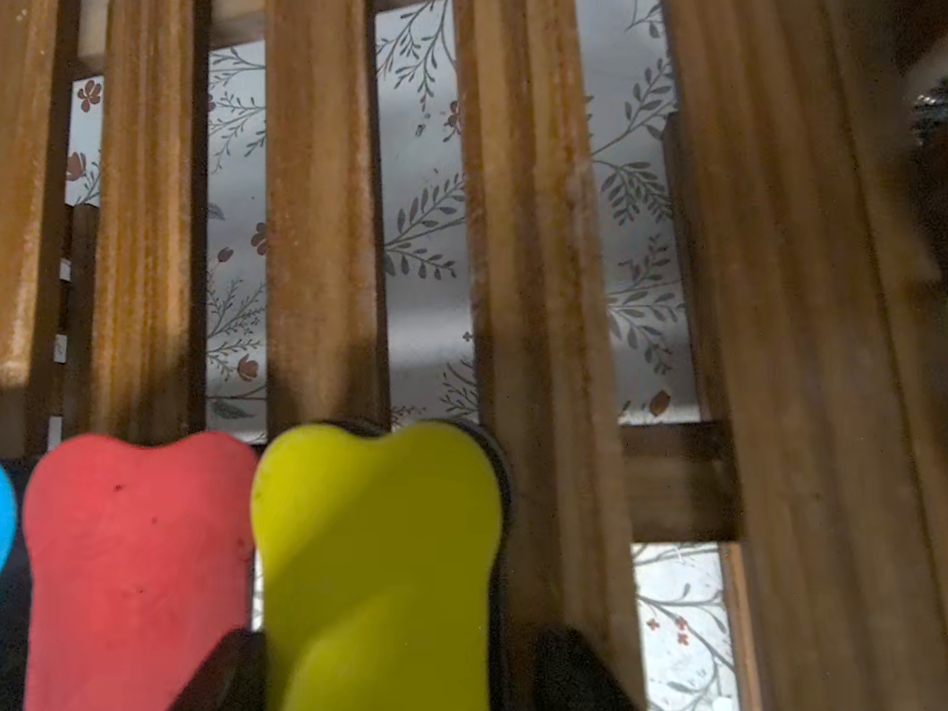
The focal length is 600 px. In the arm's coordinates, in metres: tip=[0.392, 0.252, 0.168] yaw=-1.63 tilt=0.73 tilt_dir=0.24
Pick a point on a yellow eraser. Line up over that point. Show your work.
Yellow eraser: pixel (377, 525)
Where the gripper would land: (413, 661)
Gap right in the picture ≈ -0.003 m
Gap up in the picture ≈ 0.020 m
Picture right, in the arm's axes = (cos(yaw), sin(yaw)) = (cos(-1.63), sin(-1.63)) = (-0.059, -0.998)
Picture up, in the arm's axes = (-sin(yaw), cos(yaw)) = (0.998, -0.059)
Move = gap right * picture right + gap up * picture up = -0.003 * (-0.059, -0.998) + 0.020 * (0.998, -0.059) = (0.020, 0.002) m
Target = tip + move = (0.392, 0.252) + (0.020, 0.002) = (0.412, 0.254) m
Distance to move = sqrt(0.020^2 + 0.002^2) = 0.02010 m
Already lined up (within 0.02 m)? 0.02010 >= 0.02, so no
